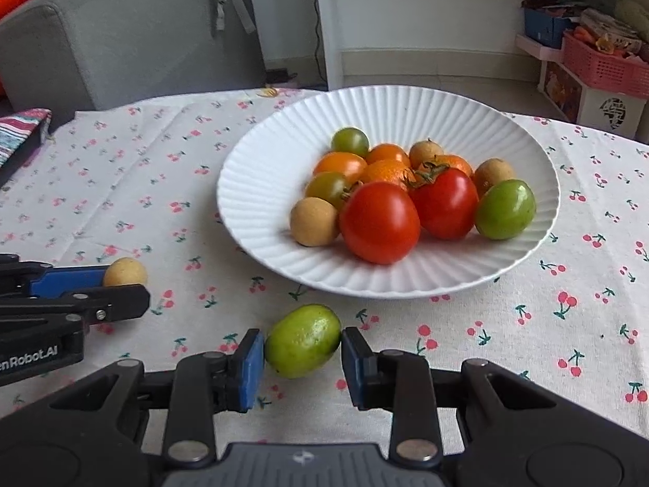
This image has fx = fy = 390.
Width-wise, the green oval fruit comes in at 0.031 m.
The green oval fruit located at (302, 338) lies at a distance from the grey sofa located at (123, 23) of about 0.564 m.
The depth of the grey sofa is 0.466 m.
